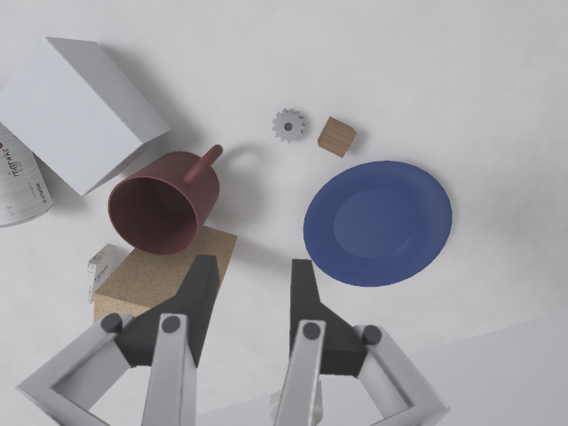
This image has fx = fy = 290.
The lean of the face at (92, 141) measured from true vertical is 90°.
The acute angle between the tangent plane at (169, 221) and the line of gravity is 1°.
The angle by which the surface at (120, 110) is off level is 89°.
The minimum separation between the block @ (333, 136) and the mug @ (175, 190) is 3.5 inches.
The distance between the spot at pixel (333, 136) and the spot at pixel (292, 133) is 1.6 inches.
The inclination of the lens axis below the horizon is 63°.
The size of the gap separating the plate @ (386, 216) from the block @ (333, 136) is 0.6 inches.
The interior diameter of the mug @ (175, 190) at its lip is 3.0 inches.
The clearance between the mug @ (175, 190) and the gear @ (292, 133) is 2.0 inches.
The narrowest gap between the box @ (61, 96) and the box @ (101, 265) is 3.8 inches.
